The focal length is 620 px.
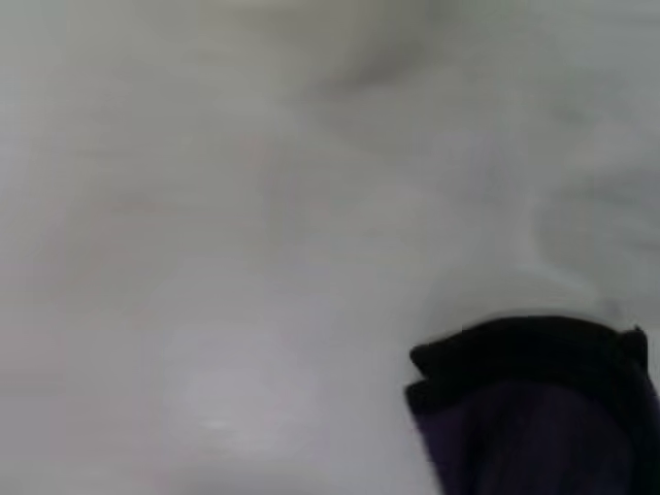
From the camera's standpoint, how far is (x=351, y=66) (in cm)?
22.1

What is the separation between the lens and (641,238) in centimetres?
21.4

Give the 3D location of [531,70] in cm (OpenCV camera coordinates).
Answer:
(6.6, -6.0, 21.3)

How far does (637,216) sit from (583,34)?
6.4 centimetres

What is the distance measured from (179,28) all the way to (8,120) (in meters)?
0.072

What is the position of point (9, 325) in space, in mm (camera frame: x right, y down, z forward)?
(-120, 28, 231)

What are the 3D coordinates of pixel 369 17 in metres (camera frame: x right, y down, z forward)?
(0.011, -0.080, 0.216)

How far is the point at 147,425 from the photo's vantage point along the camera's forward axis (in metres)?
0.227

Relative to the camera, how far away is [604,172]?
0.211 metres

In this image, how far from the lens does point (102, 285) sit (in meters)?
0.230

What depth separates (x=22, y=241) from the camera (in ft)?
0.763

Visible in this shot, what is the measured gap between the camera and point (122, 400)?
227mm

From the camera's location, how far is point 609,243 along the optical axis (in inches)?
8.45

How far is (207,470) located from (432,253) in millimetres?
113

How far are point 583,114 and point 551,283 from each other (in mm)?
58

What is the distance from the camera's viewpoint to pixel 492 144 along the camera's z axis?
0.214m

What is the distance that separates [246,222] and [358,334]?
0.188 ft

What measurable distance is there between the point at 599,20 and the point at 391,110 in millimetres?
74
